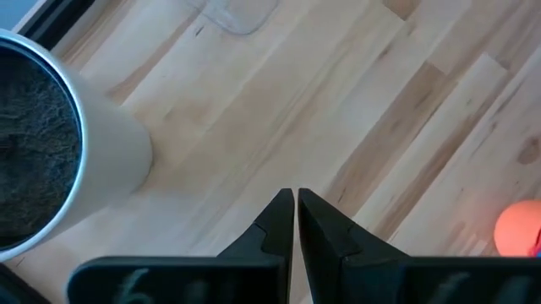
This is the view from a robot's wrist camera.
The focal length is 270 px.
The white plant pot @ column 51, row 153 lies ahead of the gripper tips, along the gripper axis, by 0.063 m.
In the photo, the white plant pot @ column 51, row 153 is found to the left of the gripper.
